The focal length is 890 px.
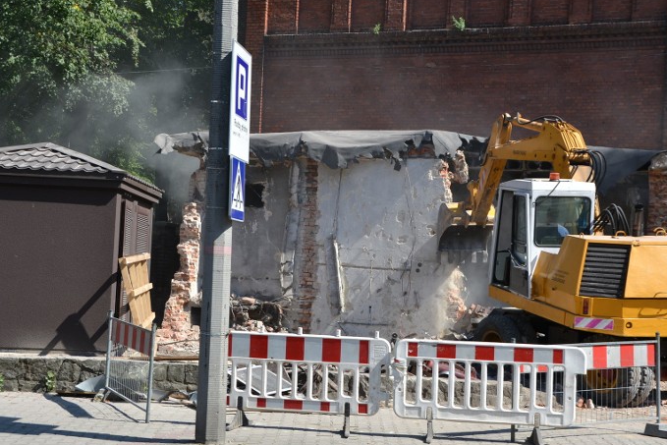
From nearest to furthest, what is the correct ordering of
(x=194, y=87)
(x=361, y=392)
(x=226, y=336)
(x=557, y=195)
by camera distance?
(x=226, y=336) → (x=361, y=392) → (x=557, y=195) → (x=194, y=87)

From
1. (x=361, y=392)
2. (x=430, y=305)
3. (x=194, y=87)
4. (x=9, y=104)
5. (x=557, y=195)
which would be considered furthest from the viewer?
(x=194, y=87)

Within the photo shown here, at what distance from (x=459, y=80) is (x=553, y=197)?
31.7 feet

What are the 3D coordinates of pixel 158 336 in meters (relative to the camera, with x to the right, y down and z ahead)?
(-3.29, 2.15, 16.78)

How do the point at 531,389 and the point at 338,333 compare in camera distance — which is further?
the point at 338,333

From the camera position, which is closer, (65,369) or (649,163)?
(65,369)

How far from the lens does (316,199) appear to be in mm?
16953

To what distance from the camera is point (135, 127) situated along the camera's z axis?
3148 cm

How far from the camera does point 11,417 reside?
9540mm

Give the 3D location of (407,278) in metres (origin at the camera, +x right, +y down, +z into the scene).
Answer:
(1.38, 1.05, 16.61)

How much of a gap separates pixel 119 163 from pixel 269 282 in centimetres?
1549

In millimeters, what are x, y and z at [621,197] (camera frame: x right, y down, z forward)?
(6001, -512, 18343)

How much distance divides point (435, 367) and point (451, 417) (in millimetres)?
532

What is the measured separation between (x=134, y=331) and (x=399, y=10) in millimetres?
14471

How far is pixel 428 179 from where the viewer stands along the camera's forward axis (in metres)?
16.4

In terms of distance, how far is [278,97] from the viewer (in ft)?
76.2

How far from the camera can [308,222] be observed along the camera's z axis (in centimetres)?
1695

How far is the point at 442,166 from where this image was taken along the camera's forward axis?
1638 cm

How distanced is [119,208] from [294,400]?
4094 mm

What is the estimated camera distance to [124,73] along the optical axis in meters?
32.7

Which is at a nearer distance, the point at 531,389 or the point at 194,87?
the point at 531,389

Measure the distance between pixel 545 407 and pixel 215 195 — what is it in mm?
3971

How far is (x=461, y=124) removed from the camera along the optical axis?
2185cm
